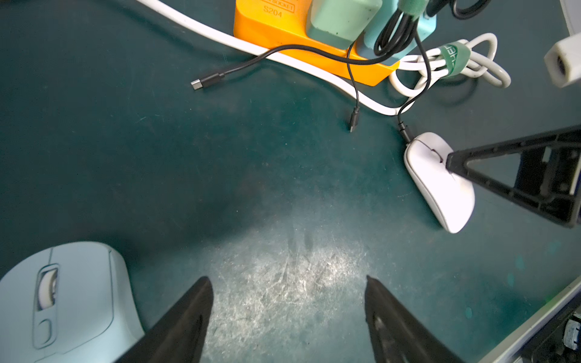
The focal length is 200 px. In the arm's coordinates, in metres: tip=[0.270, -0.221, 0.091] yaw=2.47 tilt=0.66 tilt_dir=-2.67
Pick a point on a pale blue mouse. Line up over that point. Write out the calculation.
Pale blue mouse: at (63, 298)
Spot straight below the gripper: (258, 251)
Error right in the image ≈ -0.114 m
Error up in the image ≈ -0.011 m
Image right, in the arm's axes = (cos(yaw), sin(yaw)) = (cos(2.47), sin(2.47)) = (-0.783, 0.622)
Image up, in the arm's axes = (-sin(yaw), cos(yaw)) = (-0.622, -0.783)
Move = error right × image right + error up × image up = -0.114 × (-0.783, 0.622) + (-0.011) × (-0.622, -0.783) = (0.096, -0.062) m
Target = tip + move = (0.270, -0.221) + (0.096, -0.062) = (0.366, -0.283) m
Distance to move = √(0.096² + (-0.062)²) = 0.114 m
Lined up before the move (within 0.02 m)? 0.114 ≥ 0.02, so no
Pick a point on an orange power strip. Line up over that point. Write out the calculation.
Orange power strip: at (270, 28)
Spot straight below the gripper: (258, 251)
Error right in the image ≈ 0.001 m
Error up in the image ≈ 0.169 m
Image right, in the arm's axes = (cos(yaw), sin(yaw)) = (cos(2.47), sin(2.47)) = (-0.783, 0.622)
Image up, in the arm's axes = (-sin(yaw), cos(yaw)) = (-0.622, -0.783)
Move = error right × image right + error up × image up = 0.001 × (-0.783, 0.622) + 0.169 × (-0.622, -0.783) = (-0.106, -0.132) m
Target = tip + move = (0.270, -0.221) + (-0.106, -0.132) = (0.164, -0.353) m
Distance to move = √((-0.106)² + (-0.132)²) = 0.169 m
Lined up before the move (within 0.02 m)? 0.169 ≥ 0.02, so no
